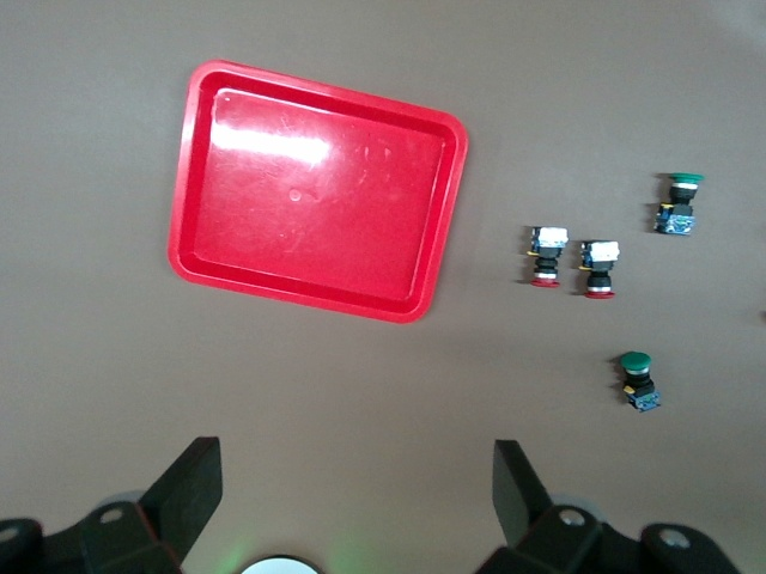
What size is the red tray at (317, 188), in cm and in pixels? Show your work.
Real span ≈ 33.2 cm
Edges: (178, 164), (448, 226)
Span in pixels = sqrt((448 - 178)^2 + (226 - 164)^2) = 277 px
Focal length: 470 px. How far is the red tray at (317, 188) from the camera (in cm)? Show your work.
Distance from the camera = focal length * real span / span in pixels = 470 * 33.2 / 277 = 56.3 cm
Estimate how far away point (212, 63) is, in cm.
52.6
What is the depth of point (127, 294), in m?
0.60
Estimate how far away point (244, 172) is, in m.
0.58
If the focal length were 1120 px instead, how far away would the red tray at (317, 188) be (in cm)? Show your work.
Distance from the camera = focal length * real span / span in pixels = 1120 * 33.2 / 277 = 134.2 cm
